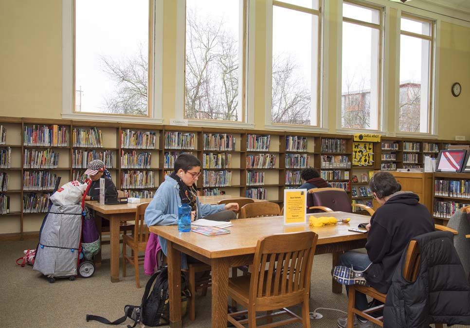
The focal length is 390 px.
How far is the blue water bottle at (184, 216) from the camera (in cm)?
263.3
